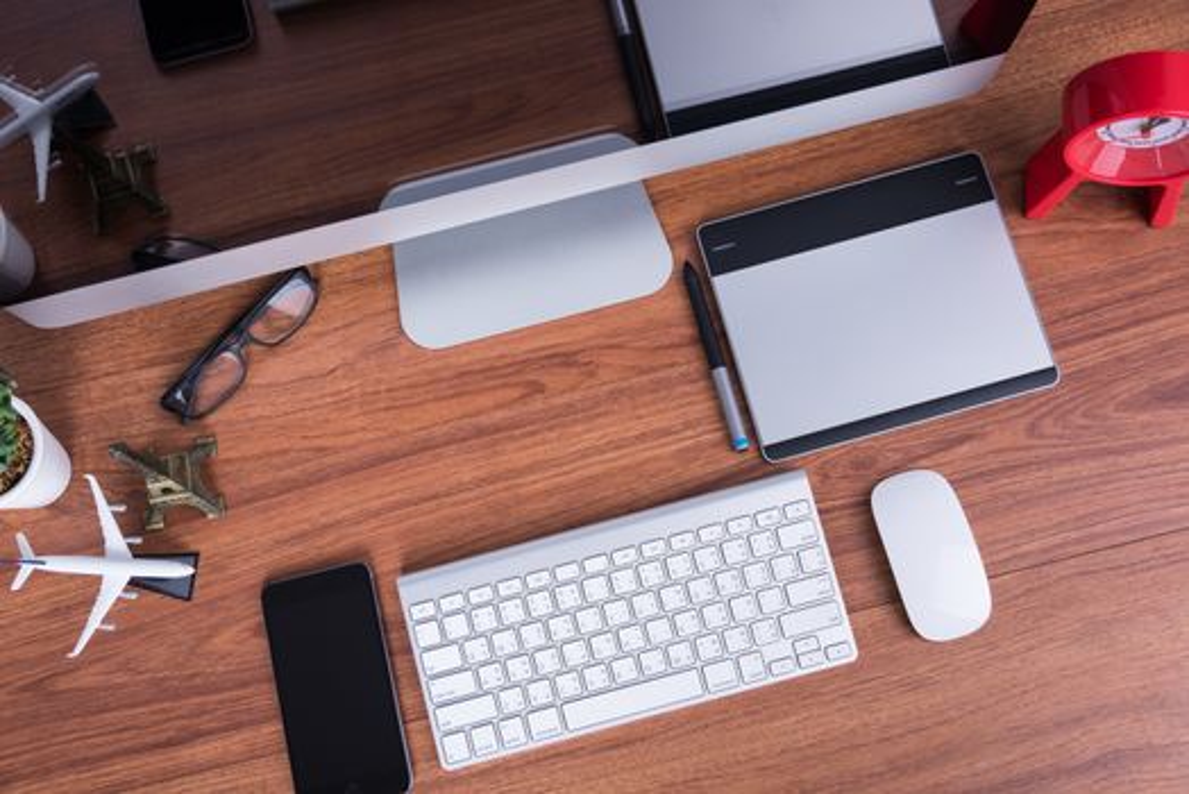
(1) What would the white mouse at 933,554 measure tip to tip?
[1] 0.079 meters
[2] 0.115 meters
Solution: 2
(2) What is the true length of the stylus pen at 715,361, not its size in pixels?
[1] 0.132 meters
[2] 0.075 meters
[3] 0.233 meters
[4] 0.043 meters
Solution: 1
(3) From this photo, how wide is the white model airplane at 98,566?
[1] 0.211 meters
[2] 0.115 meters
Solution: 2
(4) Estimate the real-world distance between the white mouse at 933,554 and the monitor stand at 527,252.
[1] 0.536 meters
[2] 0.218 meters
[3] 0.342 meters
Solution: 3
